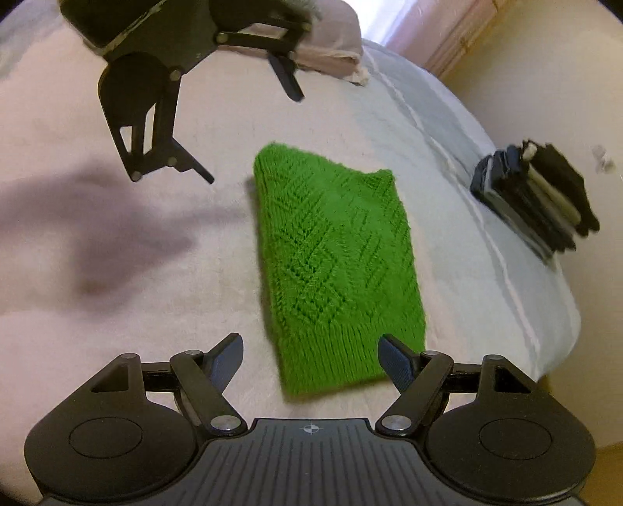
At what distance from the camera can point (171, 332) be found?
0.731ft

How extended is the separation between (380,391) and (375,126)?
0.526 metres

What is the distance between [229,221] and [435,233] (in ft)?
1.100

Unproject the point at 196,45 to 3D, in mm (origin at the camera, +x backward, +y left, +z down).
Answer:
(-133, 71, -148)

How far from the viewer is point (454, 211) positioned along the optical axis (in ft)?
1.683

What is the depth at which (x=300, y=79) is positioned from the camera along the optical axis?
542 millimetres

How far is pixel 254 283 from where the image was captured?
0.275 m

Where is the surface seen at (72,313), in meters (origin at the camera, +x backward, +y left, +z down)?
(-0.190, 0.207, 0.036)

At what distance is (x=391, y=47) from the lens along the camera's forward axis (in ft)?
4.650

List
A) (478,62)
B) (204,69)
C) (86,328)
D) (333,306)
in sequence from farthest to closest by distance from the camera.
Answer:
(478,62)
(204,69)
(333,306)
(86,328)

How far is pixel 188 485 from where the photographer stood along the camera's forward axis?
0.122ft

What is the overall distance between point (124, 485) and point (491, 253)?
63.4 cm

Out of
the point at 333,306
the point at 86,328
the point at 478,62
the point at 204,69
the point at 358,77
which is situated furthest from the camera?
the point at 478,62

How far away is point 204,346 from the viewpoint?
22.9 cm

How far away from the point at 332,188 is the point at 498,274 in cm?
39.7

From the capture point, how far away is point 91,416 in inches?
1.89

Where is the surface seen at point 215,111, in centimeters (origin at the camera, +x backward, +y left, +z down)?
(-38.5, 14.3, -25.4)

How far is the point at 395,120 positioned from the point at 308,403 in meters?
0.657

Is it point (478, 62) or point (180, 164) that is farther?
point (478, 62)

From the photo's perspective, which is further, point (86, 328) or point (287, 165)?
point (287, 165)

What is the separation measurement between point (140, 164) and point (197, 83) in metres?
0.337

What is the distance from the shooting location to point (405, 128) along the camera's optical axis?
0.617 meters

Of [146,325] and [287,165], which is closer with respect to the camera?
[146,325]
